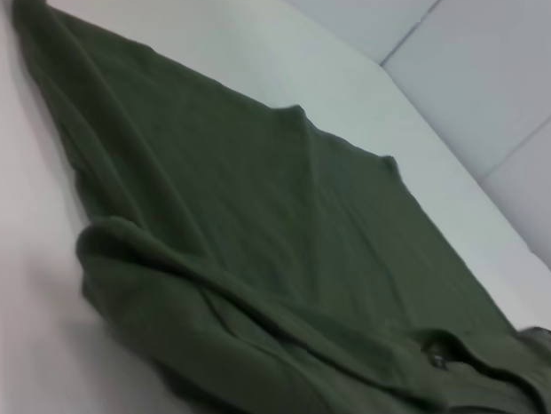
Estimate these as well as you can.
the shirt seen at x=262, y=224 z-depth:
39.7 cm
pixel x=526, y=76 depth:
107.1 cm
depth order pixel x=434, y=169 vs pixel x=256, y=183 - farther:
pixel x=434, y=169
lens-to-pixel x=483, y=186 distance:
109.0 cm
